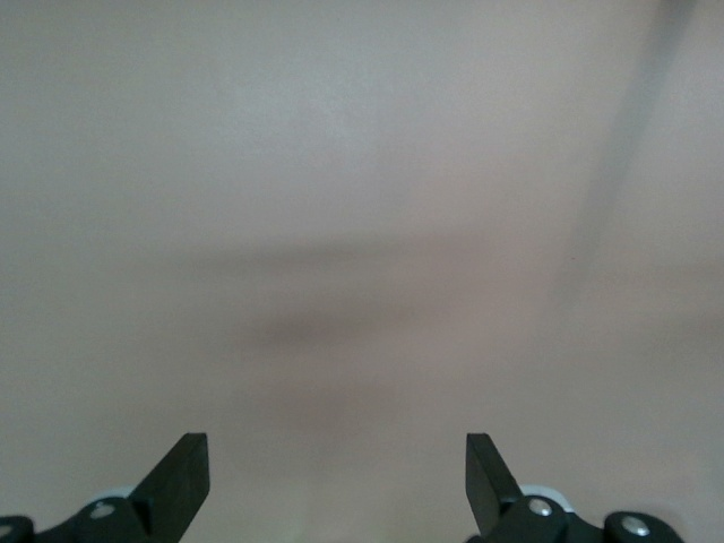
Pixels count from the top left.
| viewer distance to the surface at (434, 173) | 57.2 centimetres |
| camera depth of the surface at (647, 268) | 63.6 centimetres |
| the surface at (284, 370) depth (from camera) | 62.8 centimetres |
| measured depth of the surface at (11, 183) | 53.0 centimetres |
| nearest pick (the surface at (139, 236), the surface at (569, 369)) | The surface at (139, 236) |
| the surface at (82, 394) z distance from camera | 61.0 centimetres |
